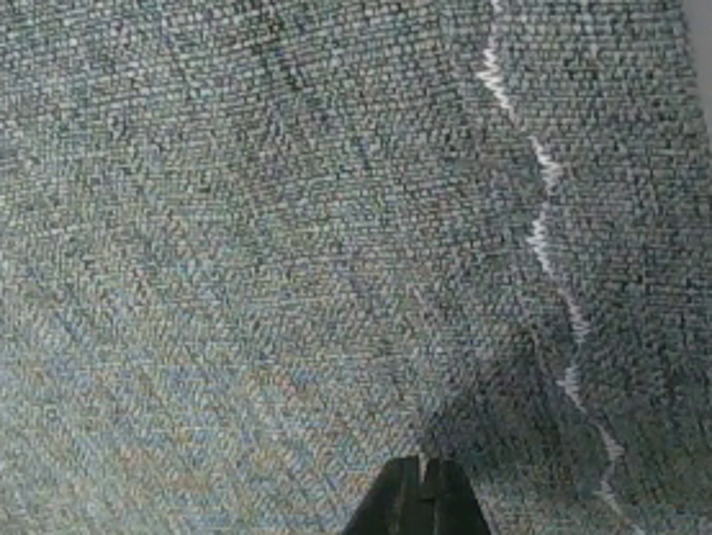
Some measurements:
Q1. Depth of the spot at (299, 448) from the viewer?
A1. Approximately 0.165 m

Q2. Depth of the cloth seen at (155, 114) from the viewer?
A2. Approximately 0.132 m

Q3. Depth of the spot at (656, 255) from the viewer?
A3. Approximately 0.114 m

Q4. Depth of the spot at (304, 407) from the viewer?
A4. Approximately 0.158 m

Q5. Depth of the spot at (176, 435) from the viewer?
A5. Approximately 0.176 m

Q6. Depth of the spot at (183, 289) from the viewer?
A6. Approximately 0.152 m

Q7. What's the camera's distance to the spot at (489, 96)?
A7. Approximately 0.111 m

